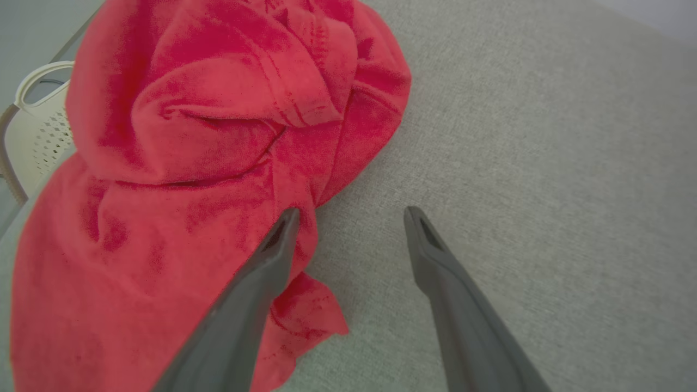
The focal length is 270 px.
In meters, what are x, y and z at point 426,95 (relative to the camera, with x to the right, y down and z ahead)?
(0.046, -0.067, 0.158)

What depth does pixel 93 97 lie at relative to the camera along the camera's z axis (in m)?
0.105

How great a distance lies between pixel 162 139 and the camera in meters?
0.103

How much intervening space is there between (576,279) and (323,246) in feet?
0.423

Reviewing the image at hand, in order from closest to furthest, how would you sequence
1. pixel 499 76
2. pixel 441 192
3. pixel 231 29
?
1. pixel 231 29
2. pixel 441 192
3. pixel 499 76

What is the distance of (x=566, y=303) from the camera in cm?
12.6

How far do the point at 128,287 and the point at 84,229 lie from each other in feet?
0.111

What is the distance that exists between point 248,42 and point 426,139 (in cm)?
10.0

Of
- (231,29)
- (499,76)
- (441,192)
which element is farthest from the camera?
(499,76)

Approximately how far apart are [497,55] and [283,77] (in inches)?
5.95

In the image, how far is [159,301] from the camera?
0.111 m

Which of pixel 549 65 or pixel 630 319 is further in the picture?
pixel 549 65

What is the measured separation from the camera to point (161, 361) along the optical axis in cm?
10.8

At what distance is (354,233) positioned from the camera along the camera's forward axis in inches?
5.24

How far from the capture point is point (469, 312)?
6.3cm

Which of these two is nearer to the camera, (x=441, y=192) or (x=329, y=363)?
(x=329, y=363)

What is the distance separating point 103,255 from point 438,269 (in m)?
0.138

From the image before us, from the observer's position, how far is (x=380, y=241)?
0.434ft

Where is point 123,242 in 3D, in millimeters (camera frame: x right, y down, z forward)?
(-100, 16, 113)

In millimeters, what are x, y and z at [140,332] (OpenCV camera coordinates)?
(-91, 55, 109)

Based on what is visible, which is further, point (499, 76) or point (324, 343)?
point (499, 76)

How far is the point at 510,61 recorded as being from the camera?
17.2cm

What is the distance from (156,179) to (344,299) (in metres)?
0.099
